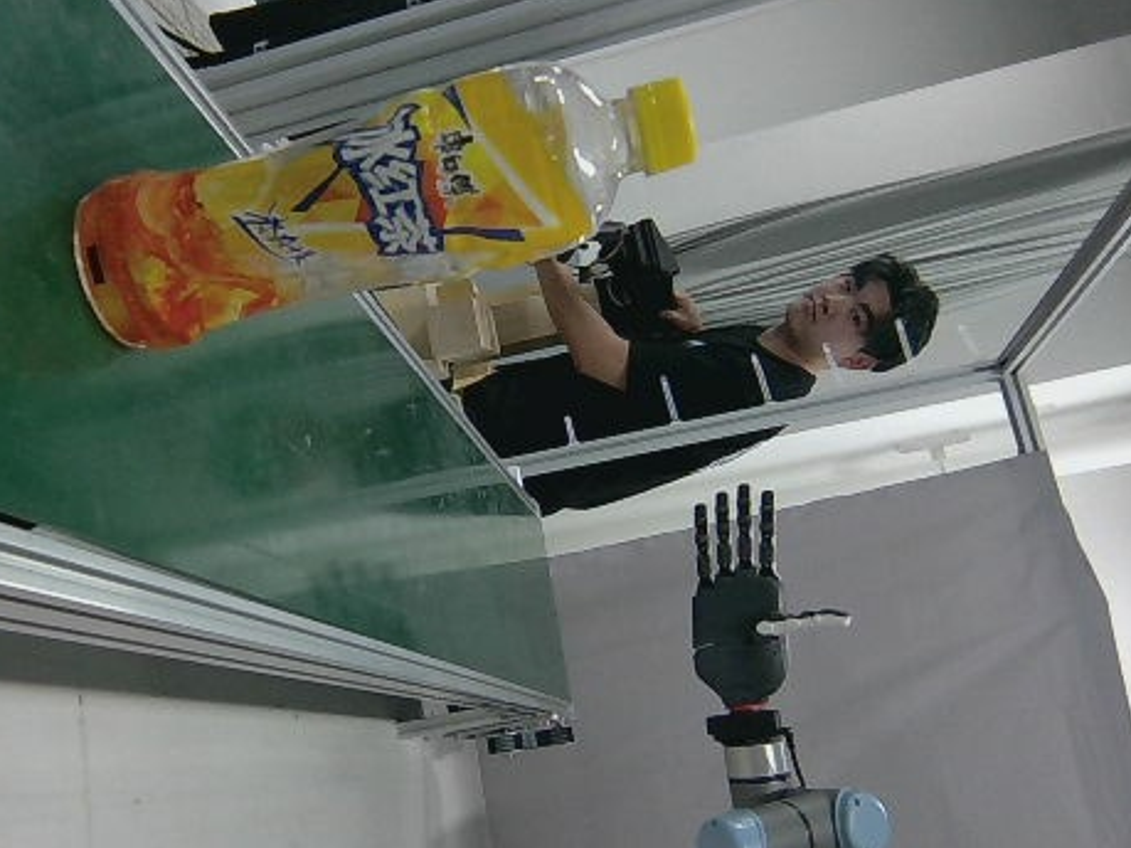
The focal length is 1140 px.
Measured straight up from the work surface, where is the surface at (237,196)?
The surface at (237,196) is 65mm above the work surface.

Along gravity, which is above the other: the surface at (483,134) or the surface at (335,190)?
Of the surface at (483,134) and the surface at (335,190), the surface at (483,134) is higher.

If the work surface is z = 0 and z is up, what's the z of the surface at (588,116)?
The surface at (588,116) is 188mm above the work surface.

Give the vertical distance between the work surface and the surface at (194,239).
Relative to the work surface, the height of the surface at (194,239) is 47mm.

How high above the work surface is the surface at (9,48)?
Measured up from the work surface, the surface at (9,48) is at 0mm.

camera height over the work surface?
The camera is 193mm above the work surface.

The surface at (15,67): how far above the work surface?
The surface at (15,67) is 0mm above the work surface.

